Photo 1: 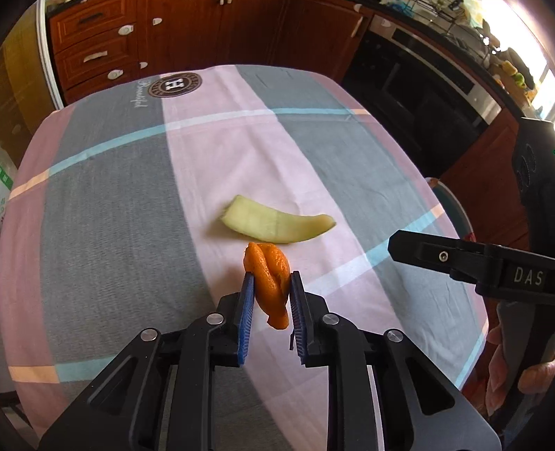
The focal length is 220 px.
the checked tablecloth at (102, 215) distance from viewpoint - 13.8 centimetres
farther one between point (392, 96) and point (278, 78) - point (392, 96)
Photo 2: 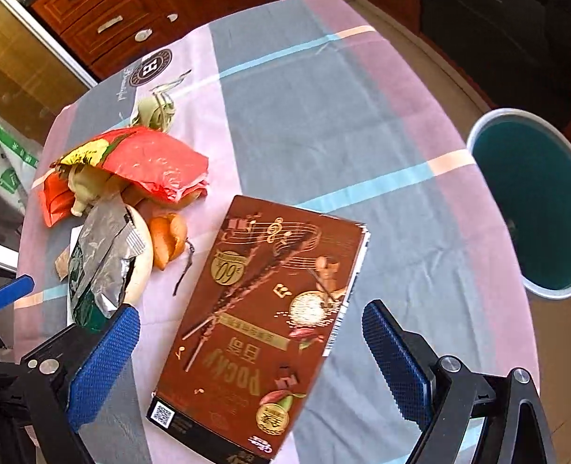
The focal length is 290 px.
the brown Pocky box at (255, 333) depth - 17.9 centimetres
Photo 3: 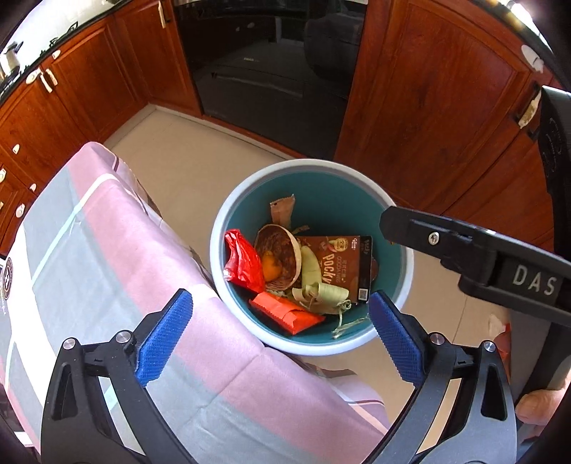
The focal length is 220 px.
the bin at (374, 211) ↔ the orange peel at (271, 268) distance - 18.1 centimetres
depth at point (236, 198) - 25.0 centimetres
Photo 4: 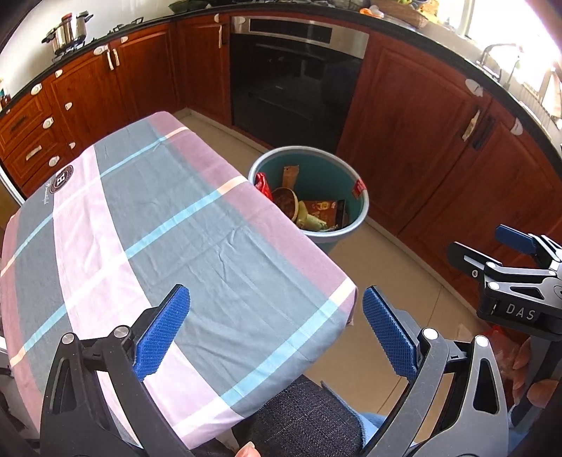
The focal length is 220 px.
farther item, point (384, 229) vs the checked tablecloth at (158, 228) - point (384, 229)
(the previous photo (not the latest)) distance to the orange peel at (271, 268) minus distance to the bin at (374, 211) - 7.0 centimetres
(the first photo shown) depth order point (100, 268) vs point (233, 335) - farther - point (100, 268)
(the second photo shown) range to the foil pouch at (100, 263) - 19.2 centimetres
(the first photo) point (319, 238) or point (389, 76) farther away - point (389, 76)
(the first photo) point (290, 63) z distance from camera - 100.8 centimetres
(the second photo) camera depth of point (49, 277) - 27.6 centimetres
